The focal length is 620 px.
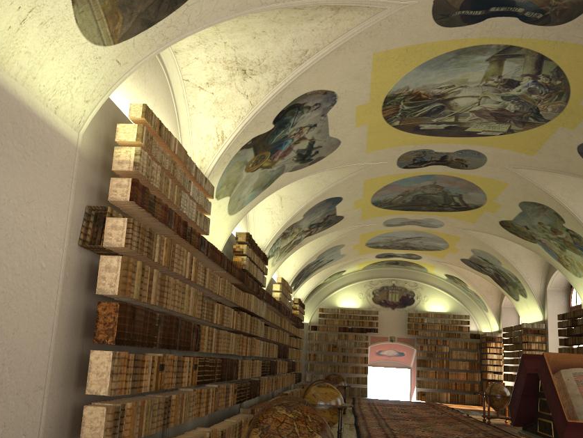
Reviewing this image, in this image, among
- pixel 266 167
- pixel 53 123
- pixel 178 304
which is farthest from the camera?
pixel 266 167

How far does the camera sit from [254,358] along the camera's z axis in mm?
20568

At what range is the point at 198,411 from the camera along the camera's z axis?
10.8m

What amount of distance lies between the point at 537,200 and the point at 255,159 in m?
9.81

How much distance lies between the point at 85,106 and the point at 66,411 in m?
3.53

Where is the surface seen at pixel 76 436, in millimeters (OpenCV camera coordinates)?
(-2615, 2636, 7411)

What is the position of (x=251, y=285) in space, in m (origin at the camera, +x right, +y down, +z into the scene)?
(-1.05, 1.73, 16.11)

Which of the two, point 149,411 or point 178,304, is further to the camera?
point 178,304

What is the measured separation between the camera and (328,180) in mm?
17917

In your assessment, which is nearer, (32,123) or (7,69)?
(7,69)

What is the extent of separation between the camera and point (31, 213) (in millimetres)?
6081

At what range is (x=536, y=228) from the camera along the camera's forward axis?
811 inches

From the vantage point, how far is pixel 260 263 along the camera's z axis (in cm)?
1746

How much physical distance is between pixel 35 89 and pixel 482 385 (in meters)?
32.4

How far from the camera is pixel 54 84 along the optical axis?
6.34 m

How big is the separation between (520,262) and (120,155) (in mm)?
21450

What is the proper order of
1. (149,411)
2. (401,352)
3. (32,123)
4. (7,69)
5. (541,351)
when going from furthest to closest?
(401,352), (541,351), (149,411), (32,123), (7,69)

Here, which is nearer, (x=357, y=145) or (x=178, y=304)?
(x=178, y=304)

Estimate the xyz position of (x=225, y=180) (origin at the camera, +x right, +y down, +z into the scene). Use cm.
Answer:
(-134, -79, 1257)

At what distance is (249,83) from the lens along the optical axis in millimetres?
10873

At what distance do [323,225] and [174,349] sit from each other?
13743mm

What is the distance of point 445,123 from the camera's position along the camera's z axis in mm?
14798

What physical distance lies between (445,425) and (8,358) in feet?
54.8
